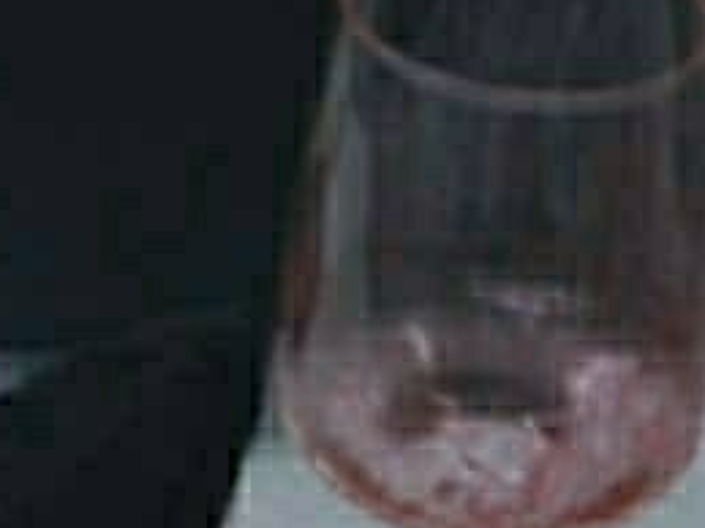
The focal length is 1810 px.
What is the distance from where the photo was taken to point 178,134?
50.2 centimetres

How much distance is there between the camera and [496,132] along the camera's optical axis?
264 mm

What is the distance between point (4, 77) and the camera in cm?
48.6

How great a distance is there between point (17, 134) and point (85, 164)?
20 millimetres

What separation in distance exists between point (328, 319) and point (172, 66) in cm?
22.1

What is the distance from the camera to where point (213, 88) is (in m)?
0.498

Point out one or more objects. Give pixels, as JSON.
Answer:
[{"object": "glass", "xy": [502, 262]}]

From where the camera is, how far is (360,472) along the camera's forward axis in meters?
0.287

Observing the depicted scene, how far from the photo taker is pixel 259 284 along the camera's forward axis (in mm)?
528

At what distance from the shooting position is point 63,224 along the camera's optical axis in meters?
0.510

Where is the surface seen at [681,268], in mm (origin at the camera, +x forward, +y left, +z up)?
(276, -51, -1)

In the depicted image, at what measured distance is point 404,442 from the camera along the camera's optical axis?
28.3cm

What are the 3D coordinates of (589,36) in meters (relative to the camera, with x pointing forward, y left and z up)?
(0.281, -0.037, 0.035)
